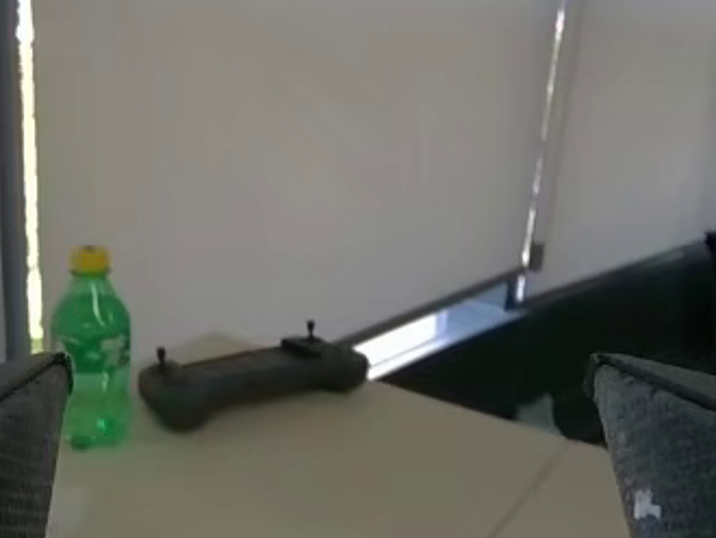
The actual distance between point [489, 421] and point [317, 380] is close to 17.2 cm.
The range from the camera to point [120, 311] is 69.7 cm.
Point [35, 293] is at a depth of 83.1 cm.
Between point [111, 317] and point [317, 380], the one more in the foreground is point [111, 317].
